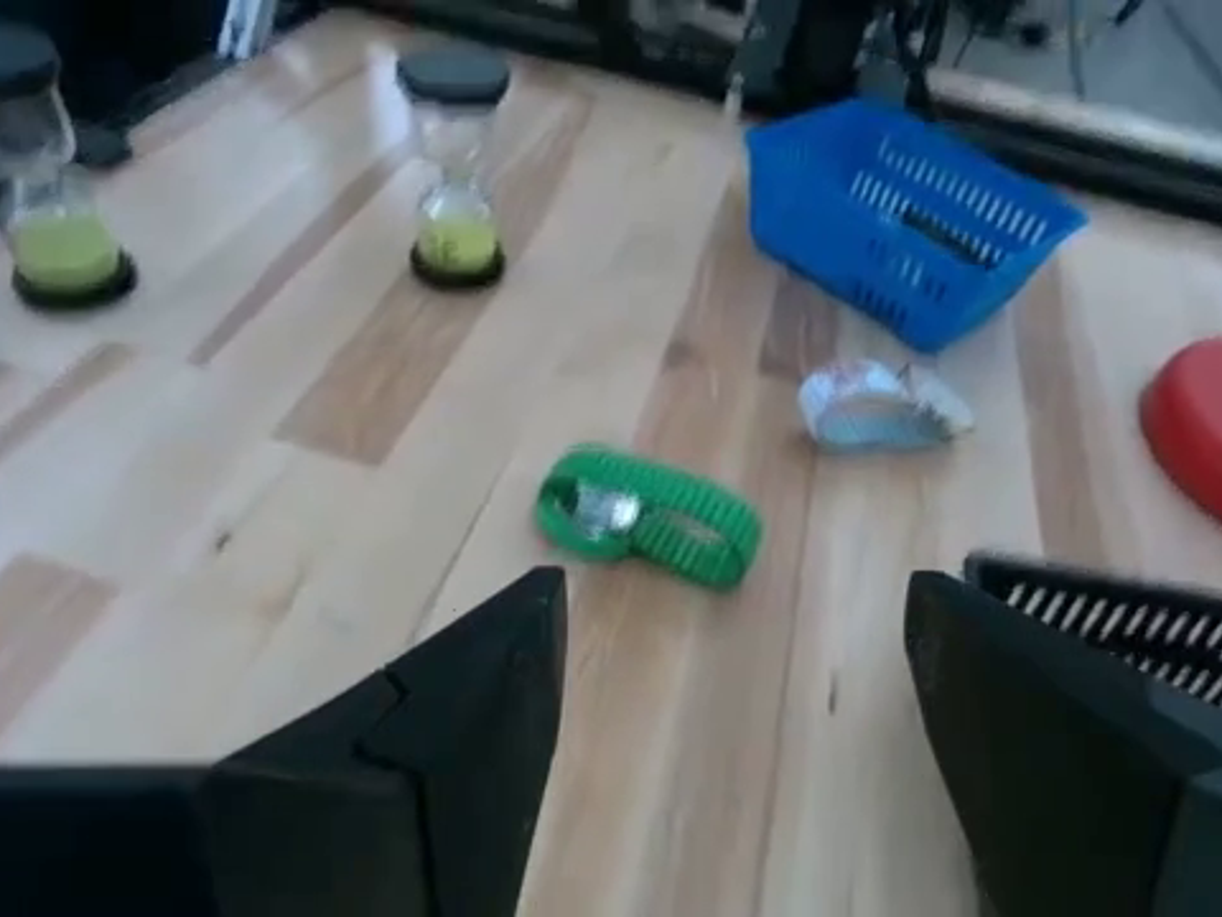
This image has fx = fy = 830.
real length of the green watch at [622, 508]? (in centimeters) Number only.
8.0
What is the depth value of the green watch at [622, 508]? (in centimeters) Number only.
29.7
